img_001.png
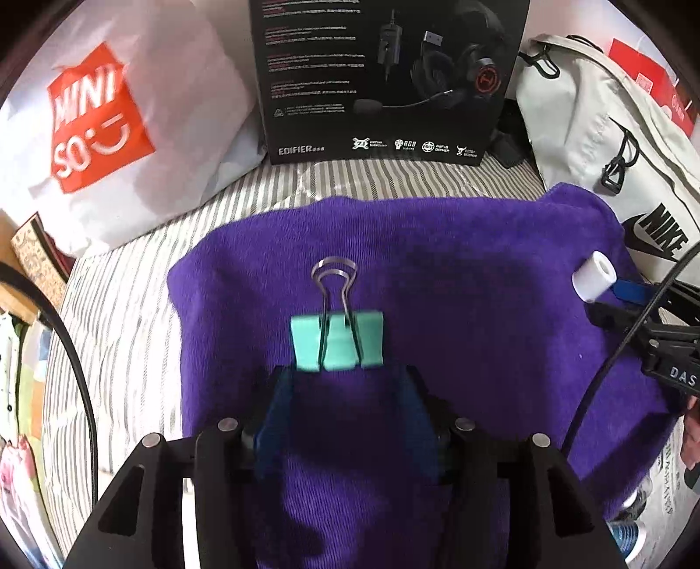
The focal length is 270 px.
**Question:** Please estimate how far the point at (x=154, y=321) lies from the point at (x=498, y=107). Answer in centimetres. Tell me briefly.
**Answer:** 32.6cm

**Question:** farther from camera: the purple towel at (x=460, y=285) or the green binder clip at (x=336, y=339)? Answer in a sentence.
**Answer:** The purple towel is farther.

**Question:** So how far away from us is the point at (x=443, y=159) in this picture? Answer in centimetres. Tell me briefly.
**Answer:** 23.5cm.

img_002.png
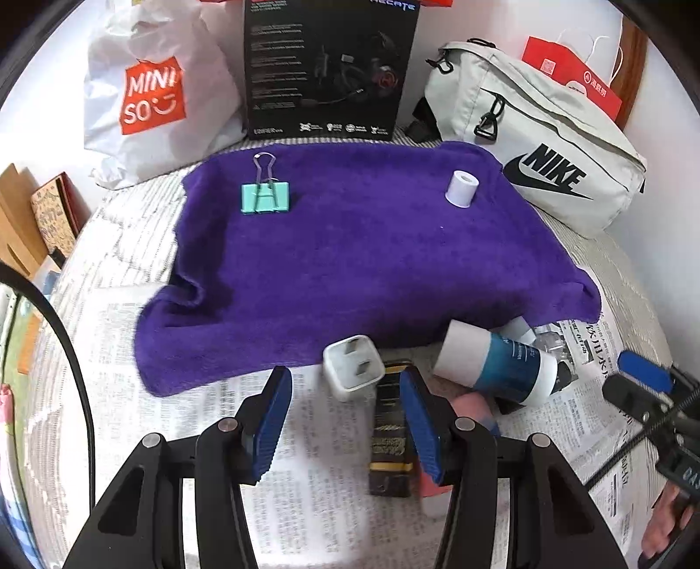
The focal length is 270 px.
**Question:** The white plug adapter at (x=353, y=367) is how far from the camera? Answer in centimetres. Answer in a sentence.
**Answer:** I'd say 13.1cm.

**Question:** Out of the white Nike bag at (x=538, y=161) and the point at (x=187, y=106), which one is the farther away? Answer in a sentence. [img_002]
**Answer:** The white Nike bag at (x=538, y=161) is farther.

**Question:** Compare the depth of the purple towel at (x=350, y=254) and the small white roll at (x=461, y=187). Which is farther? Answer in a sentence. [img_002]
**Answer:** The small white roll, it's more distant.

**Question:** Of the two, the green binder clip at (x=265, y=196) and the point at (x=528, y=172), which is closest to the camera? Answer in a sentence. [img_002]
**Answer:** The green binder clip at (x=265, y=196) is closer to the camera.

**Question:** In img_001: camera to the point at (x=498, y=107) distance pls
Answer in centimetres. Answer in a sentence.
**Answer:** Its depth is about 17.9cm.

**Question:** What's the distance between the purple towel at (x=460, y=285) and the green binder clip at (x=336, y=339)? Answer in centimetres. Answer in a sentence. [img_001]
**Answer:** They're about 8.3cm apart.

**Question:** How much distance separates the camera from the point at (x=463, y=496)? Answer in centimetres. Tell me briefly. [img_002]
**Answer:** About 4.4cm from the camera.

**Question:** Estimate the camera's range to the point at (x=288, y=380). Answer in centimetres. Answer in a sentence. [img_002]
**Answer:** It's roughly 10.9cm from the lens.

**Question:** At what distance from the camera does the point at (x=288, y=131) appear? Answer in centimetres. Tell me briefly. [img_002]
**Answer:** Looks like 32.9cm.

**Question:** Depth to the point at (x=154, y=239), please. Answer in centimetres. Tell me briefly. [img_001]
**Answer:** 17.9cm.

